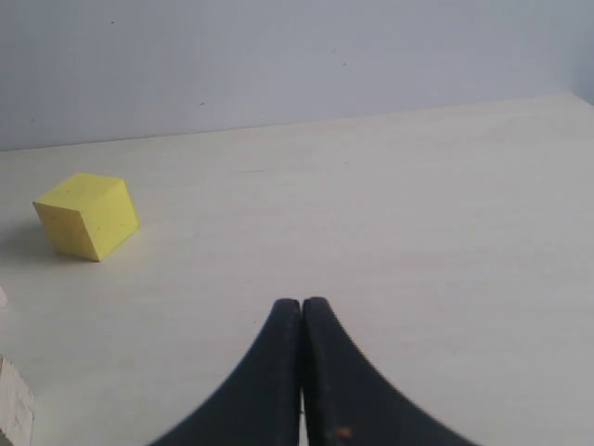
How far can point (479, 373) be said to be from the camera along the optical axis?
31.2cm

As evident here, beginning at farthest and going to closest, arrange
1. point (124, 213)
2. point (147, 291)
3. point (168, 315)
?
point (124, 213) → point (147, 291) → point (168, 315)

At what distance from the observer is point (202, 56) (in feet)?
2.06

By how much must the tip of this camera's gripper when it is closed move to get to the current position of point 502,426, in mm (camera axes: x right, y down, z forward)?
(124, 101, 160)

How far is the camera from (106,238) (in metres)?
0.45

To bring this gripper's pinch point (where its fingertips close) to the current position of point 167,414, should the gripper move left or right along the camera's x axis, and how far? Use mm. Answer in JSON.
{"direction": "left", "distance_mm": 86}

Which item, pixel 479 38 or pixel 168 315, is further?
pixel 479 38

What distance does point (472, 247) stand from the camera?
1.381 feet

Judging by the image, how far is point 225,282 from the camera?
0.41 meters

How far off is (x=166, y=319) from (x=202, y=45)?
39.5 centimetres

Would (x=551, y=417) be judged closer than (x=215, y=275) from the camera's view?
Yes

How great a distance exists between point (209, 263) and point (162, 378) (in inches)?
4.90

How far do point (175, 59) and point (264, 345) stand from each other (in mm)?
607

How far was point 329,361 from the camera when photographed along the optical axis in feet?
0.28

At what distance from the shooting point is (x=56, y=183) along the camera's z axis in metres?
0.59

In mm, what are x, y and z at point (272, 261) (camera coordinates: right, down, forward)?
(-22, 53, 426)

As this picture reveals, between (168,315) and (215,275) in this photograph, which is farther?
(215,275)

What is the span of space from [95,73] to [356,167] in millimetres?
384

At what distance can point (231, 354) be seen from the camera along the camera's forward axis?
34.1 cm

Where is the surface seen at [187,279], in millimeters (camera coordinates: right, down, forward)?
(-98, 68, 416)

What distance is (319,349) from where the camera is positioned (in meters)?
0.09

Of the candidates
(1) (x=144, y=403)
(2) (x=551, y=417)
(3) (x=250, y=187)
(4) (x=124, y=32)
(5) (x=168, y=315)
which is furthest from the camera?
(4) (x=124, y=32)

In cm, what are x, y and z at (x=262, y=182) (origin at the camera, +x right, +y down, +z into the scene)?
(-4.0, -2.7, 55.2)

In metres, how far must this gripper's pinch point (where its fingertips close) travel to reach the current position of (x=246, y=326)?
0.25

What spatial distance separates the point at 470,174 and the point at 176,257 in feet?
1.11

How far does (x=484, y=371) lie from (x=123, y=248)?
343 mm

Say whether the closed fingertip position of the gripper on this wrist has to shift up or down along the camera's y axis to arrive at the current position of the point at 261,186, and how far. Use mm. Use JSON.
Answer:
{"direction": "up", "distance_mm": 56}
